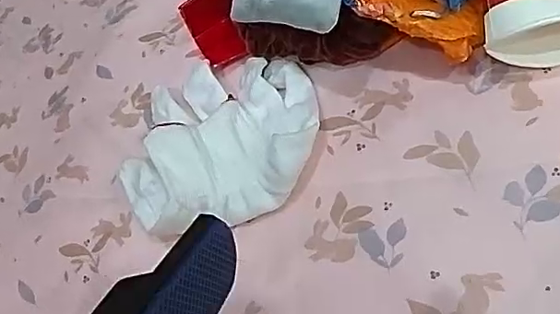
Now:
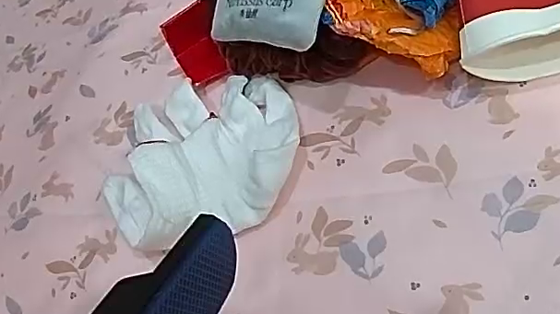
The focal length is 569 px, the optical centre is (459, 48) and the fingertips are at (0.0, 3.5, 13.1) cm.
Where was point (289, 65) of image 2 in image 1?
[310, 48]
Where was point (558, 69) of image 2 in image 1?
out of view
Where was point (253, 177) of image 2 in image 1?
[271, 162]
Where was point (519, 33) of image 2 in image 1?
[545, 18]
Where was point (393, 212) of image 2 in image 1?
[413, 199]
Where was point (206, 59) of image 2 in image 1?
[225, 41]
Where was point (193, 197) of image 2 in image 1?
[210, 182]
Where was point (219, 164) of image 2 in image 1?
[237, 148]
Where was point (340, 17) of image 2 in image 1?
out of view
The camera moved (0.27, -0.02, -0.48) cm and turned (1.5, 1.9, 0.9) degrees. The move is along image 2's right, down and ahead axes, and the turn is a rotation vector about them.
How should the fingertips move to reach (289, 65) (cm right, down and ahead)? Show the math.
Match in image 1: (310, 48)
Lens distortion: small
Corrected for the turn = (310, 48) rotated by (-1.5, -1.9, -0.9) degrees = (290, 65)
Shift in x = 290 - 289 = 1 px, too small to triangulate
Estimated depth ≈ 30.0 cm
Right of the camera ≈ -9.3 cm
Down from the camera ≈ 0.9 cm
Offset = (right, down, depth) - fingertips = (-9.3, 0.9, 30.0) - (0.0, 3.5, 13.1) = (-9.3, -2.6, 16.9) cm
Is that point where the fingertips would close? no
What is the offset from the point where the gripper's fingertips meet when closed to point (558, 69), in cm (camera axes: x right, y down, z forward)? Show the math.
Match in image 1: out of view, so can't triangulate
Estimated depth ≈ 29.9 cm
Right of the camera = (x - centre x) · depth / focal length = (558 - 459) · 29.9 / 569 = 5.2 cm
Down from the camera = (y - centre y) · depth / focal length = (69 - 48) · 29.9 / 569 = 1.1 cm
Offset = (right, down, depth) - fingertips = (5.2, 1.1, 29.9) - (0.0, 3.5, 13.1) = (5.2, -2.4, 16.8) cm
Is that point where the fingertips would close? no
